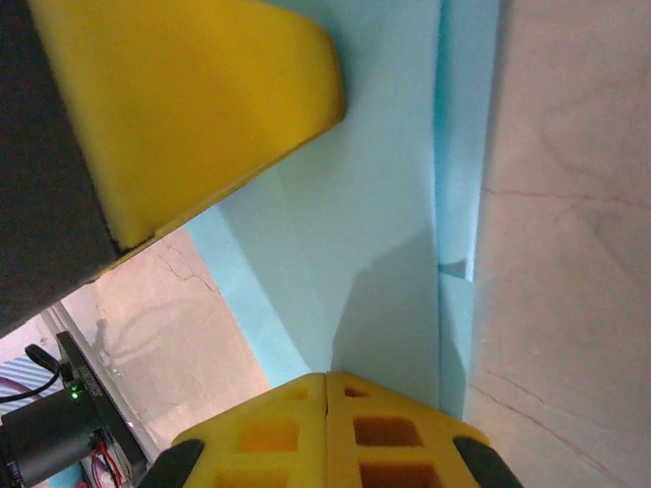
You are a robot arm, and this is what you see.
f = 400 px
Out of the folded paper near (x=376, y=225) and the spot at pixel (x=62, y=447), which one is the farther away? The spot at pixel (x=62, y=447)
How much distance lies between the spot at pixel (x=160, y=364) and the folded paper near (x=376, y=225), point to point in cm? About 16.3cm
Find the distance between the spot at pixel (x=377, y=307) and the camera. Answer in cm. About 7.8cm
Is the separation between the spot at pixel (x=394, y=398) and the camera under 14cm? Yep
